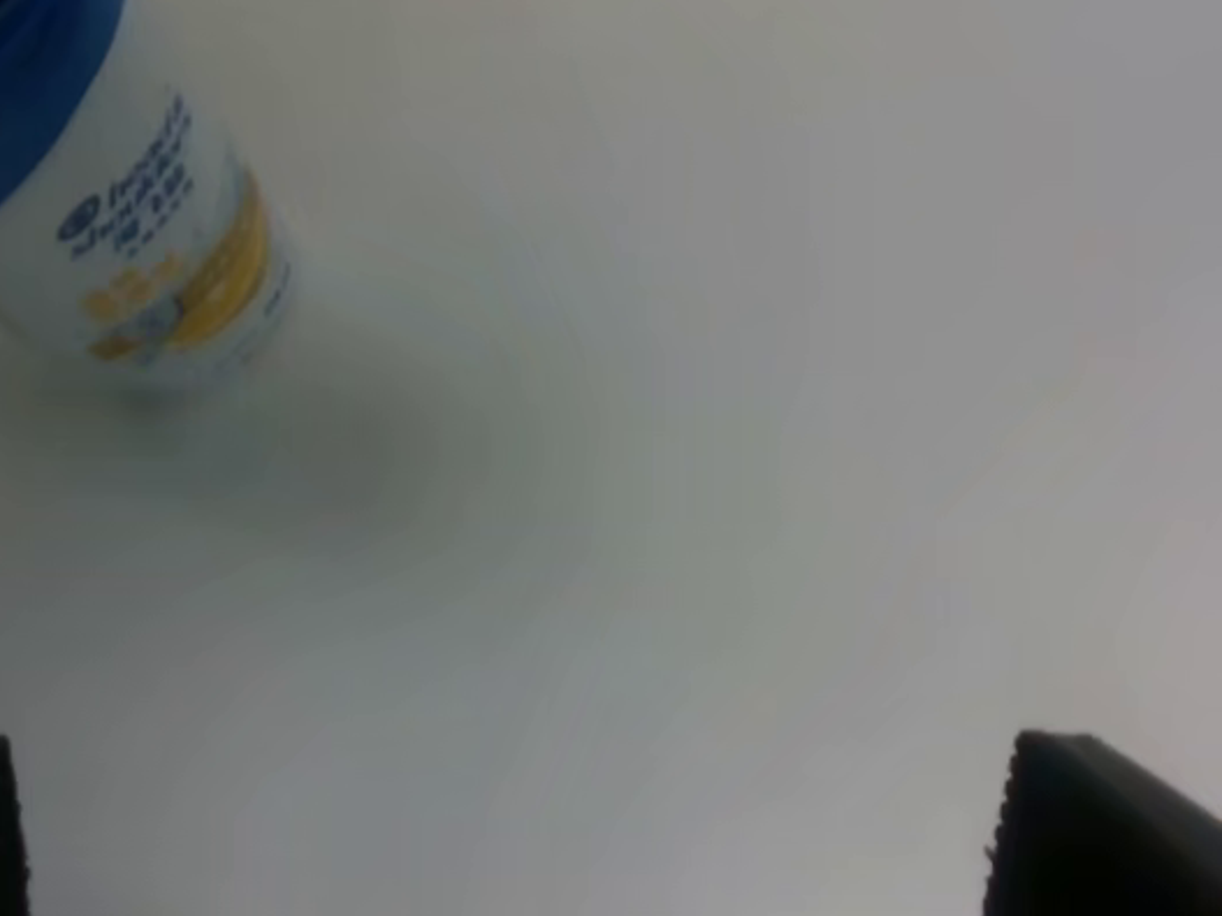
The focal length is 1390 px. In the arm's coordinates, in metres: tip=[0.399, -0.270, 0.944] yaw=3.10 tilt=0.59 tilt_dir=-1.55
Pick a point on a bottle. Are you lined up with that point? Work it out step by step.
Bottle: at (19, 103)
Where the gripper would land: (532, 803)
Gap right in the image ≈ -0.069 m
Gap up in the image ≈ 0.098 m
Image right, in the arm's axes = (cos(yaw), sin(yaw)) = (cos(3.10), sin(3.10)) = (-0.999, 0.042)
Image up, in the arm's axes = (-sin(yaw), cos(yaw)) = (-0.042, -0.999)
Move = gap right × image right + gap up × image up = -0.069 × (-0.999, 0.042) + 0.098 × (-0.042, -0.999) = (0.065, -0.101) m
Target = tip + move = (0.399, -0.270) + (0.065, -0.101) = (0.464, -0.371) m
Distance to move = √(0.065² + (-0.101)²) = 0.120 m
Lined up (within 0.02 m)? 0.120 ≥ 0.02, so no
